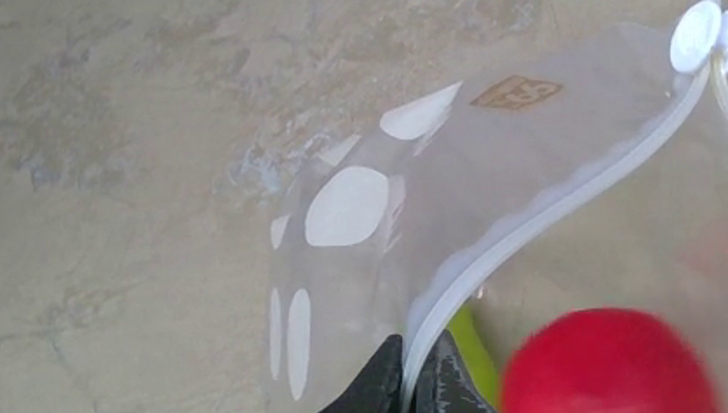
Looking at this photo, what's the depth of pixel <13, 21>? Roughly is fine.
55cm
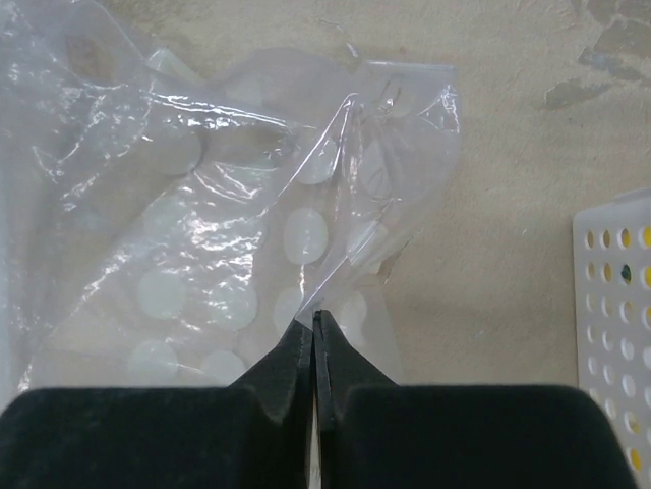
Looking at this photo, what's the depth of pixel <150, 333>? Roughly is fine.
25cm
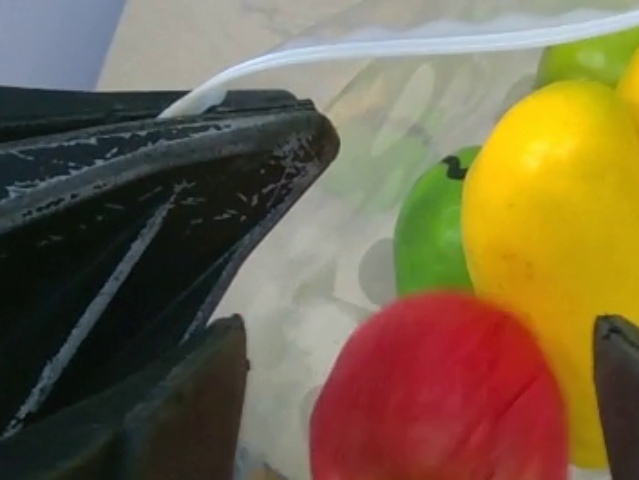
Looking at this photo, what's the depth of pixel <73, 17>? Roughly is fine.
56cm
